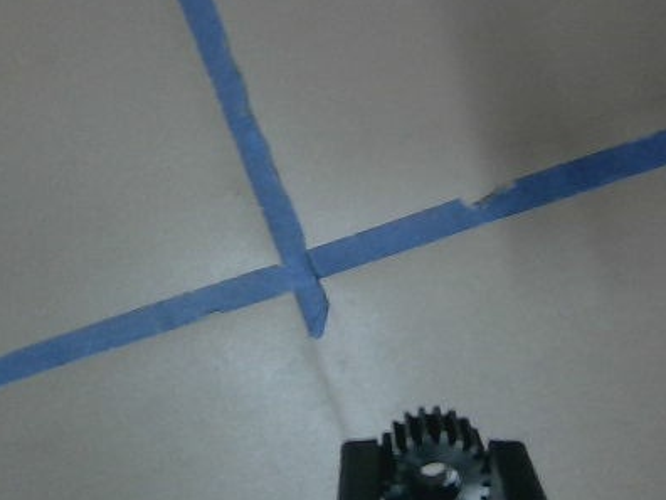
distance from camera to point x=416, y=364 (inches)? 9.7 in
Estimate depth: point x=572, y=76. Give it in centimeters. 21.8 cm
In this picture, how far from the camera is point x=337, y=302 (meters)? 0.247 m
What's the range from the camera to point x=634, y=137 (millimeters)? 219 mm
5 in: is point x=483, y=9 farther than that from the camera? yes
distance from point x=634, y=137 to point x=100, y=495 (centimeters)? 21.2 cm
